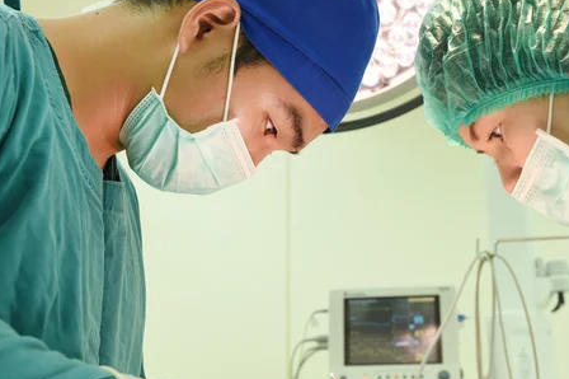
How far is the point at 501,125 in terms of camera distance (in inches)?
49.4

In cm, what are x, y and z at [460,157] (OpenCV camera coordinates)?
(80, -15, 329)

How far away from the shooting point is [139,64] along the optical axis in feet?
3.47

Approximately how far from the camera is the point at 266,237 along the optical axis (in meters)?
3.20

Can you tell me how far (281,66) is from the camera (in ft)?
3.60

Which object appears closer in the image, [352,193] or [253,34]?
[253,34]

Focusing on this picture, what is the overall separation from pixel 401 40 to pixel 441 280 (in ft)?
6.61

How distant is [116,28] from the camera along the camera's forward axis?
1060 millimetres

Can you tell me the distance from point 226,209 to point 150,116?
219 cm

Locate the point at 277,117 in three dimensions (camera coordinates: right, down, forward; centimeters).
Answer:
(-1, -11, 114)

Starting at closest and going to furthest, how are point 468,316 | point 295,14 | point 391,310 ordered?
point 295,14 → point 391,310 → point 468,316

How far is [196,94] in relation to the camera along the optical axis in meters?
1.09

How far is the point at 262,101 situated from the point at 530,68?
44cm

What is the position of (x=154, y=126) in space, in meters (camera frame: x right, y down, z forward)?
(-0.19, -0.09, 1.08)

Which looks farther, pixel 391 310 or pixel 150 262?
pixel 150 262

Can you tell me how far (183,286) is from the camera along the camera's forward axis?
10.4 ft

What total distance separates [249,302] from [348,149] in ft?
2.70

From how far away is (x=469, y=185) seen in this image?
3.22 meters

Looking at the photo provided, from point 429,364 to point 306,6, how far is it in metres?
1.56

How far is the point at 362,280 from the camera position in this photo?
3150mm

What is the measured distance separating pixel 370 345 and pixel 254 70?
151cm

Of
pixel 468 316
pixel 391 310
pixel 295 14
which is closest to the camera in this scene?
pixel 295 14

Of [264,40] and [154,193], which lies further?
[154,193]
